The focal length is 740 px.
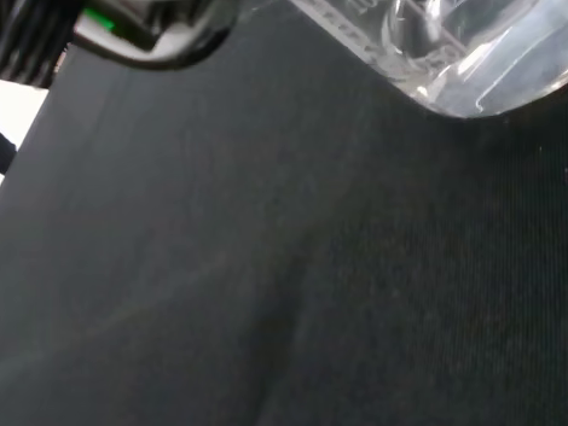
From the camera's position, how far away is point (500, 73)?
13.8 centimetres

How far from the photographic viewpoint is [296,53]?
9.39 inches

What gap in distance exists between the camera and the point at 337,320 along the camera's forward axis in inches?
5.85

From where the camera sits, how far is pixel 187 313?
205 mm

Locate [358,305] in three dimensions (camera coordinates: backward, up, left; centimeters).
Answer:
(-14.5, -1.8, -1.5)

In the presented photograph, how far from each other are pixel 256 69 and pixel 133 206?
0.078 metres

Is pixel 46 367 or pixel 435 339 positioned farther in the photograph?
pixel 46 367

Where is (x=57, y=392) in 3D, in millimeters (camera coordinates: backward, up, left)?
(-256, -63, 79)

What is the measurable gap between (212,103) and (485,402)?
193 millimetres

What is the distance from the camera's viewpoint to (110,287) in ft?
0.878

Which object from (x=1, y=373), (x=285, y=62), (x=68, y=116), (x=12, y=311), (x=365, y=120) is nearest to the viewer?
(x=365, y=120)

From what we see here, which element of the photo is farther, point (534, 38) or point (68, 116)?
point (68, 116)

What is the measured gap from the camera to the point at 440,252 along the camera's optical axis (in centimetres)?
13.4

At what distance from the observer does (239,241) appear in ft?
0.662

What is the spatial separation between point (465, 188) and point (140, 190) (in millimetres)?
185

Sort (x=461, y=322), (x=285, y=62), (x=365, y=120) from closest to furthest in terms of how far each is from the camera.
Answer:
1. (x=461, y=322)
2. (x=365, y=120)
3. (x=285, y=62)

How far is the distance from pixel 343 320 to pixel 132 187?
0.182 metres

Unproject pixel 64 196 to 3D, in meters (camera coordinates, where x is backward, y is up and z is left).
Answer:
(-0.404, 0.009, 0.121)

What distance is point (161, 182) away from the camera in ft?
0.924

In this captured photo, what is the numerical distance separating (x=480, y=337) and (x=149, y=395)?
0.360ft

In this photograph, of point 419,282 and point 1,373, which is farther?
point 1,373

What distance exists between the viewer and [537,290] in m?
0.113

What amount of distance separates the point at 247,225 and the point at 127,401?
0.197ft
